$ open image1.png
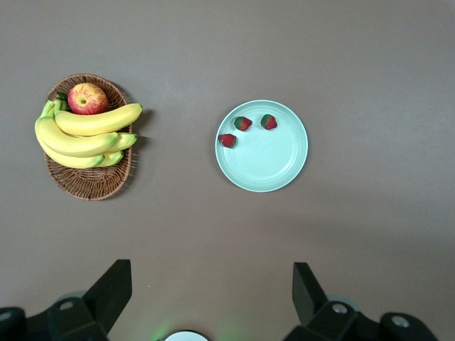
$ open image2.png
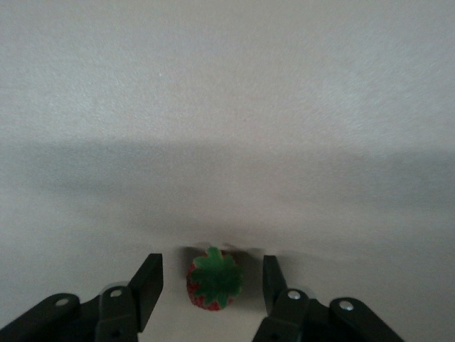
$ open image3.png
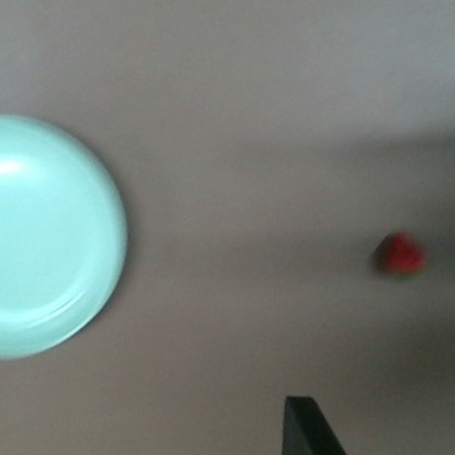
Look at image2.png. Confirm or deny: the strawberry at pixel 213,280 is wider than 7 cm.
nope

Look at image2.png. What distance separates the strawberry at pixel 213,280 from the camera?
14.9 cm, roughly.

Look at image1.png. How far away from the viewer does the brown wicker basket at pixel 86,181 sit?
64.7 cm from the camera.

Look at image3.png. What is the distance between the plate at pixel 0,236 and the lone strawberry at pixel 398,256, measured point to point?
That's roughly 34.0 cm.

